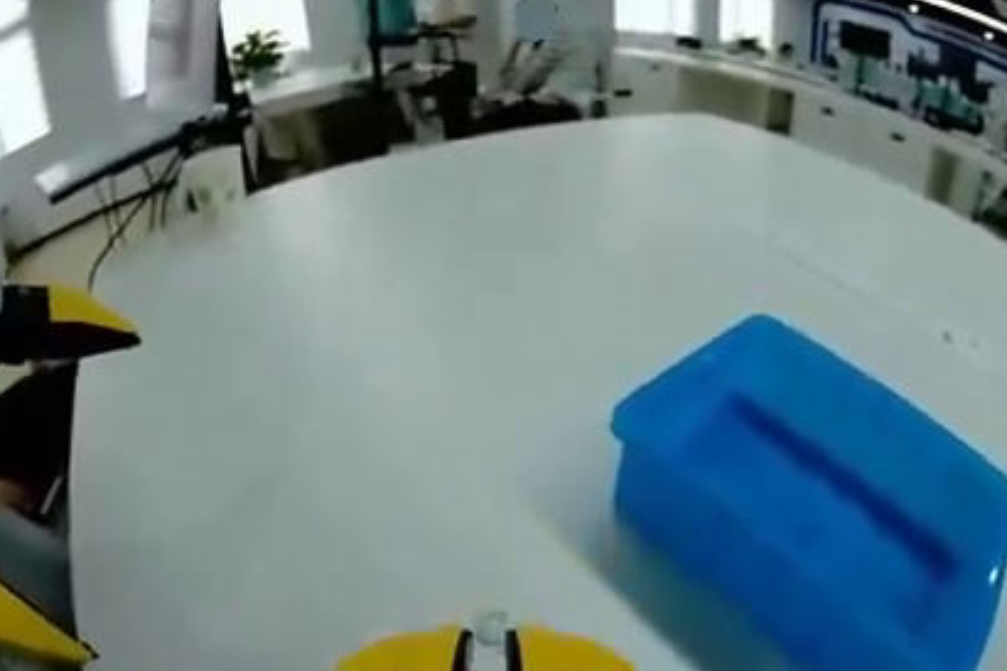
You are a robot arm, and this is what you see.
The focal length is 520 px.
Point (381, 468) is 0 inches above the table.
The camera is 7 inches above the table.
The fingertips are 2 inches off the table.
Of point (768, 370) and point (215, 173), point (768, 370) is lower.
